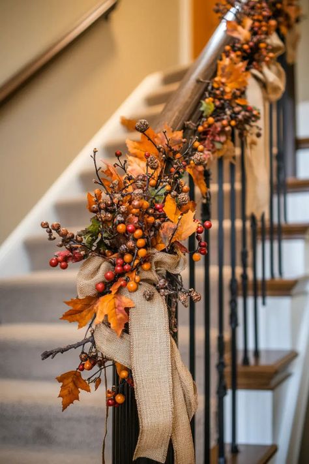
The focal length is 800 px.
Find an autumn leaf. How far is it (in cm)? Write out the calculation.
Pixel: (113, 310)
Endpoints: (111, 293), (118, 336)
Span in the image = sqrt((118 - 111)^2 + (336 - 293)^2) = 44 px
Actual span ≈ 7.6 cm
Depth = focal length * actual span / span in the image = 800 * 7.6 / 44 = 138.2 cm
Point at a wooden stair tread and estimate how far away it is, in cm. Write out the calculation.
Pixel: (262, 369)
Endpoints: (226, 379), (296, 356)
Span in the image = sqrt((296 - 226)^2 + (379 - 356)^2) = 74 px
Actual span ≈ 19.9 cm
Depth = focal length * actual span / span in the image = 800 * 19.9 / 74 = 215.1 cm
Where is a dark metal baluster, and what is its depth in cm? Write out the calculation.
Pixel: (233, 311)
Endpoints: (231, 162), (233, 452)
Span in the image = sqrt((233 - 231)^2 + (452 - 162)^2) = 290 px
Actual span ≈ 77.2 cm
Depth = focal length * actual span / span in the image = 800 * 77.2 / 290 = 213.0 cm
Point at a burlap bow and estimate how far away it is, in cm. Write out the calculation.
Pixel: (261, 145)
Endpoints: (254, 213), (274, 33)
Span in the image = sqrt((274 - 254)^2 + (213 - 33)^2) = 181 px
Actual span ≈ 50.5 cm
Depth = focal length * actual span / span in the image = 800 * 50.5 / 181 = 223.2 cm
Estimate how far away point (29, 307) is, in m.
2.44
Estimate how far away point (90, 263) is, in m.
1.43
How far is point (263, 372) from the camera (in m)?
2.13
